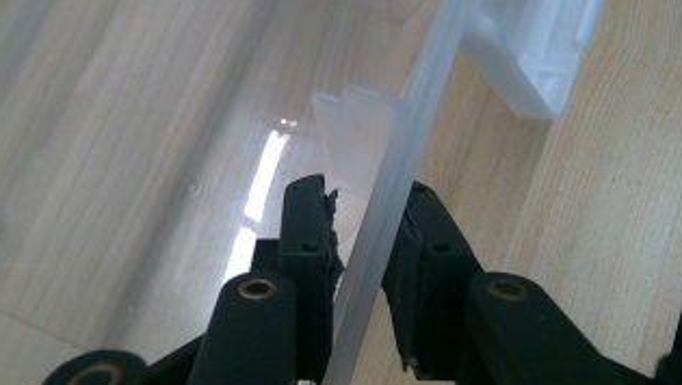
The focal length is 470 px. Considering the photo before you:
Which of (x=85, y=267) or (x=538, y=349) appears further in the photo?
(x=85, y=267)

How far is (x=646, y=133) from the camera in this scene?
0.189 metres

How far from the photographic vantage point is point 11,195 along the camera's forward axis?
18.4cm

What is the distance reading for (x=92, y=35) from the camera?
19.7 cm

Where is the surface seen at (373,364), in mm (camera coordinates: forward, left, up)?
(173, -11, -63)

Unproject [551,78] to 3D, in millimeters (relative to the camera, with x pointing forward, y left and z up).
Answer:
(129, -56, 30)

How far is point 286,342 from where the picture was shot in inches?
2.40

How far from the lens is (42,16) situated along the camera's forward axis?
0.198 metres

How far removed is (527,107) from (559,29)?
25 millimetres

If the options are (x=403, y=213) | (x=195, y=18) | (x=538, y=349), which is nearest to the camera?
(x=538, y=349)

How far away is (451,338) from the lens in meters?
0.081

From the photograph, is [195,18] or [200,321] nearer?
[200,321]

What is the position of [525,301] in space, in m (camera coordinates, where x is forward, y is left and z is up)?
(0.071, -0.027, -0.016)

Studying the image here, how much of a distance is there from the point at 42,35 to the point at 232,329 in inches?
7.80

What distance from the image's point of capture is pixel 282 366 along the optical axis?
0.057 metres

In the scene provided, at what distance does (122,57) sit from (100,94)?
0.061 ft

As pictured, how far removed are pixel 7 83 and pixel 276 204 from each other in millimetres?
130

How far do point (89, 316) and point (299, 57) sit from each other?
13.3 cm

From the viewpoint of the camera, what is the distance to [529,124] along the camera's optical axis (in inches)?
7.45

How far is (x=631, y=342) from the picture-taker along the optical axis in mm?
175

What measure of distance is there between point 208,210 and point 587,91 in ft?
0.515

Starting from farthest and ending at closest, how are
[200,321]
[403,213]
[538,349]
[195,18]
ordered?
1. [195,18]
2. [200,321]
3. [403,213]
4. [538,349]

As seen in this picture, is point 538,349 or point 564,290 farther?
point 564,290
